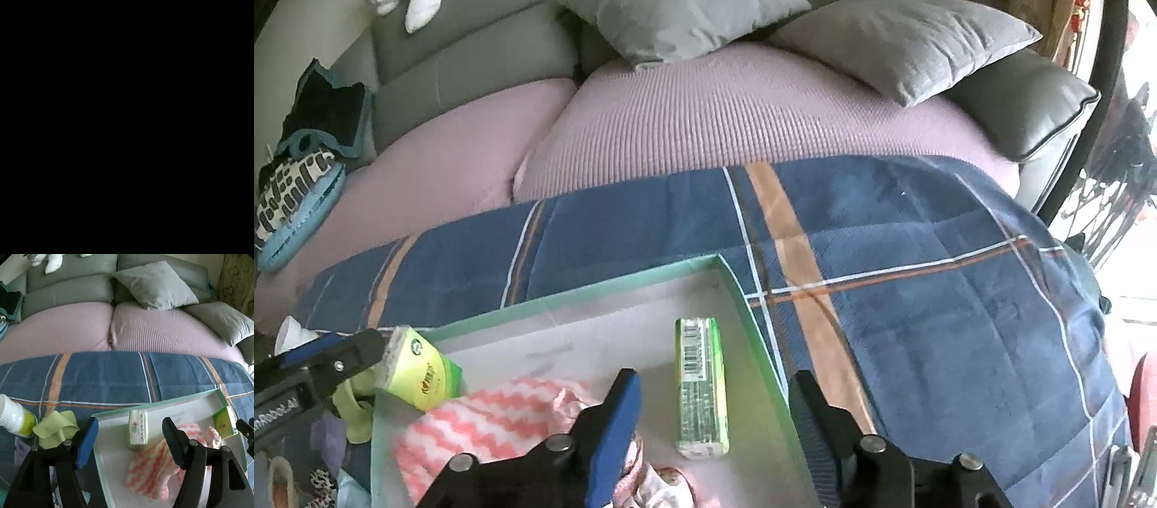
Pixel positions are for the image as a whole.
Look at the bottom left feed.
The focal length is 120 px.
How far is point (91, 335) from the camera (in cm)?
37.5
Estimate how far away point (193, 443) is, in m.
0.07
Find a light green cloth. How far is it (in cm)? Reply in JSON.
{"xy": [55, 428], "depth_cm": 13.7}
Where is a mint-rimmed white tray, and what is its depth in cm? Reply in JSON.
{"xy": [169, 402], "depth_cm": 21.1}
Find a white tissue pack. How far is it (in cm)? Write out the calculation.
Location: (139, 426)
Endpoints: (128, 428), (148, 428)
Apparent size = 148 - 128 = 20 px
True size ≈ 2.4 cm
Distance = focal length · true size / apparent size = 120 · 2.4 / 20 = 14.4 cm
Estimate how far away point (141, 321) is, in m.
0.42
